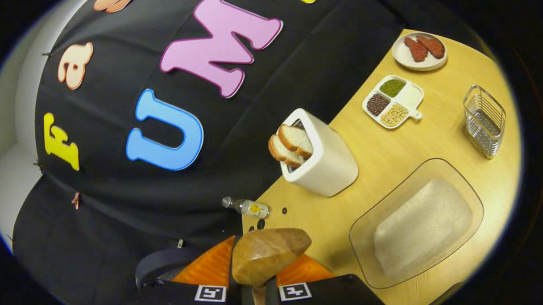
Q: Compared with the spot at (221, 105), is the wooden spoon at (268, 254) closer to the camera?
A: yep
Q: Compute the depth of the spot at (256, 66) in camera coordinates.
A: about 551 mm
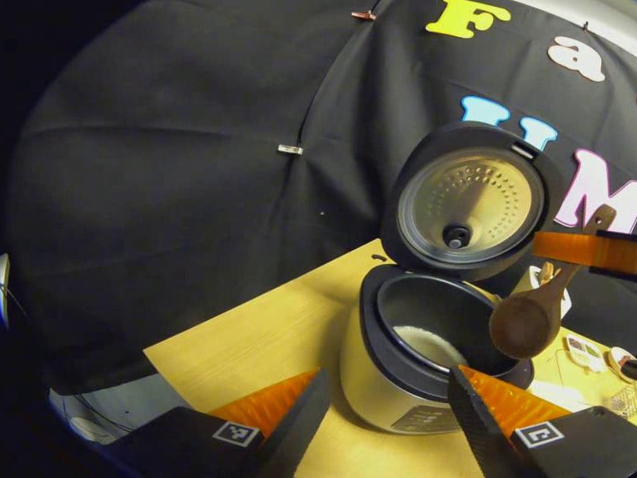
Q: Compared with the spot at (259, 121), is the open rice cooker at (432, 337) closer to the camera?
A: yep
Q: Compute the depth of the spot at (399, 81) in camera coordinates.
A: about 748 mm
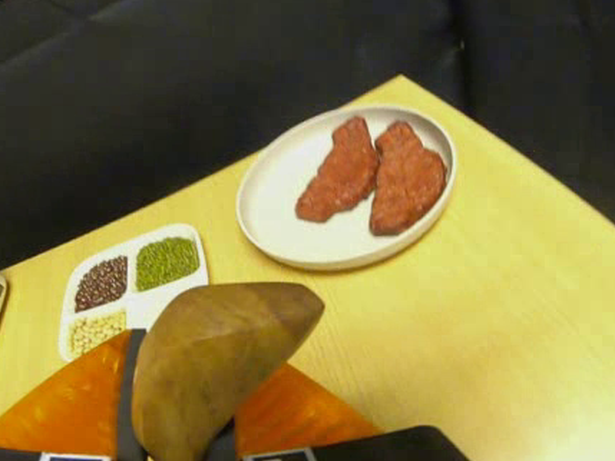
Q: Compared with the wooden spoon at (212, 347), is the plate at (281, 232) closer to the camera?
A: nope
Q: Compute the depth of the spot at (128, 33) in camera coordinates.
A: about 507 mm
